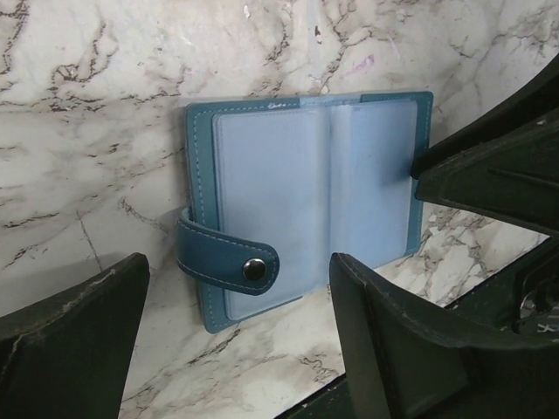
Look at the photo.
Range to the point at (100,286)? Answer in millimeters. No need to be exact. Answer in a sentence.
=> It's roughly 101 millimeters from the lens.
How far does the point at (8,401) sit from the point at (289,279)? Answer in millimeters. No need to be exact. Tell me briefly.
=> Roughly 142 millimeters.
Say the depth of the point at (385,38). Answer in millimeters. No need to be exact. Tell me briefly.
=> About 209 millimeters from the camera.
What distance is the point at (392,243) from the camera at? Answer in millimeters. No need to be exact. Answer in a sentence.
=> The point at (392,243) sits about 238 millimeters away.
Tell me the distance between the camera and the point at (289,279). Answer in millimeters. No need to be exact. Tell me briefly.
=> Around 193 millimeters.
